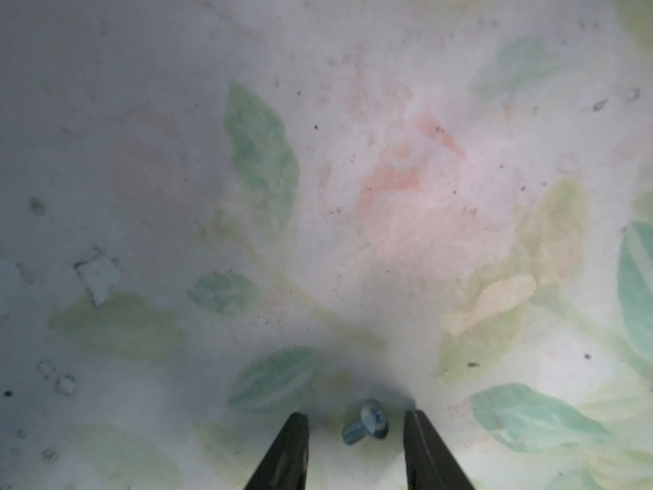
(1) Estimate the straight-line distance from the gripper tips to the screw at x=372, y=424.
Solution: The screw at x=372, y=424 is 0.6 cm away.
